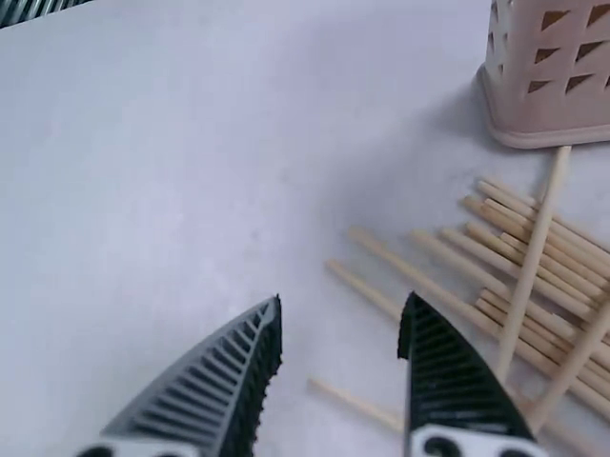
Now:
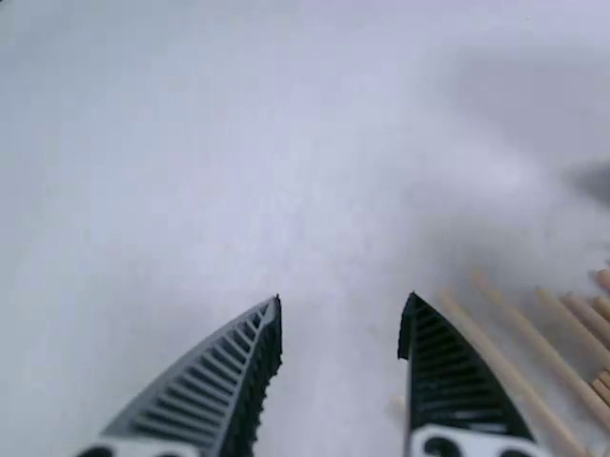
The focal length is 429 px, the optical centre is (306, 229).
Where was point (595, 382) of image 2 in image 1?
[477, 301]
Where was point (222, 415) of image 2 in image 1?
on the gripper
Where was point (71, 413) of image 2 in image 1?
out of view
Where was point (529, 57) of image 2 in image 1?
[372, 11]
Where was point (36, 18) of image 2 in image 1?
out of view
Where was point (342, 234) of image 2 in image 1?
[231, 230]
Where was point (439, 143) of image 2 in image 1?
[305, 116]
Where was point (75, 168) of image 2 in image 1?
out of view
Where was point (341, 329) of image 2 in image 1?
hidden
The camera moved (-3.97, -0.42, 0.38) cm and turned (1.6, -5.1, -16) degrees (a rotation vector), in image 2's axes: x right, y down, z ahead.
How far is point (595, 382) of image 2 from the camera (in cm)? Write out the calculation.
In image 1: (477, 301)
Lens distortion: small
Without the rotation = (477, 301) rotated by (-1.6, 5.1, 16) degrees = (494, 368)
Parallax in x = 494 − 595 = -101 px
Pixels from centre = 494 − 306 = 188 px
Depth = (focal length × move right − pixels from centre × move ahead) ÷ parallax = (429 × (-3.97) − 188 × 0.38) ÷ (-101) = (-1703.13 − 71.44) ÷ (-101) = -1774.57 ÷ (-101) = 17.6 cm
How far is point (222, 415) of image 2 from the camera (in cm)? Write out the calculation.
In image 1: it moves with the camera, so can't triangulate
Depth ≈ 8.5 cm
